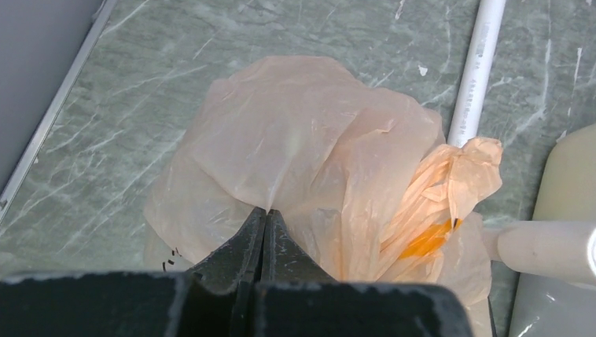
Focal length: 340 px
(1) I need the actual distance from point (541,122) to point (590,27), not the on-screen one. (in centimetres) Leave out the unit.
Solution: 14.9
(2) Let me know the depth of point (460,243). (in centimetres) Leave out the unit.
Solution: 19.9
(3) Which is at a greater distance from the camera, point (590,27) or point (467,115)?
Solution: point (590,27)
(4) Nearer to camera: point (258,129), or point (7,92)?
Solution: point (258,129)
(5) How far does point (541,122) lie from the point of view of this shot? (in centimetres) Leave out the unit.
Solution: 39.4
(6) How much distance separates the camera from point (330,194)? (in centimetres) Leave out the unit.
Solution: 14.8
